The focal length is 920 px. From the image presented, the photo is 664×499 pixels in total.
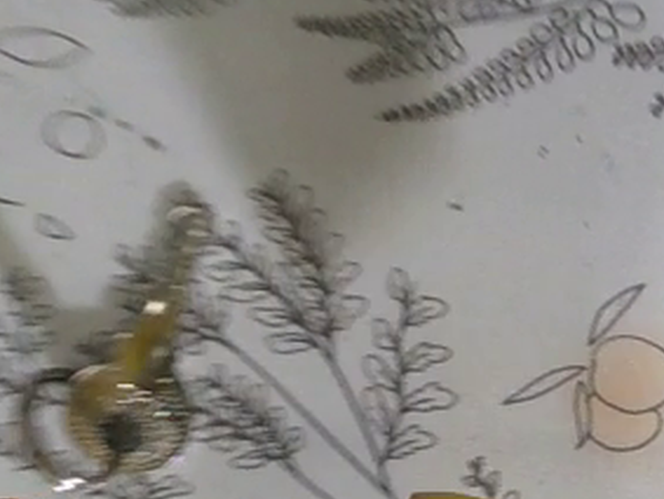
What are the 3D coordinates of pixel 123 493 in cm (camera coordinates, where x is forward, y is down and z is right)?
(11.4, 3.1, -2.6)

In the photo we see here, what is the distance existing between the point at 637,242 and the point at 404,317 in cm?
2.6

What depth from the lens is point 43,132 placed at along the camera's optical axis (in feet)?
0.35

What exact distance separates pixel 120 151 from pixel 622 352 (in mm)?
61

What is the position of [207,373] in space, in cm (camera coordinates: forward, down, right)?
(11.0, 1.5, -1.5)

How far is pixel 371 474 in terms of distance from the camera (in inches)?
4.38

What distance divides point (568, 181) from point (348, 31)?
29 mm

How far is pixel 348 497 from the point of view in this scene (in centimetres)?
11.2

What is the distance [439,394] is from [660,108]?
3.9 centimetres

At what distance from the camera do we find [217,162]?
0.10 metres

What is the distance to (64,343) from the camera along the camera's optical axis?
0.11m

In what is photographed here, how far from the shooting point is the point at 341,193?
0.345ft

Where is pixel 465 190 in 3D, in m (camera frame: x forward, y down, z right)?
(0.104, -0.007, 0.015)

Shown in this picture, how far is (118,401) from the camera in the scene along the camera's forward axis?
4.40 inches

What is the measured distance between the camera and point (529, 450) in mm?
109

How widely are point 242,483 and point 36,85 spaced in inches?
2.14

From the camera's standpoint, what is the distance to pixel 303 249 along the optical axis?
4.20 inches

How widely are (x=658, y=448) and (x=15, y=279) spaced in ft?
0.25
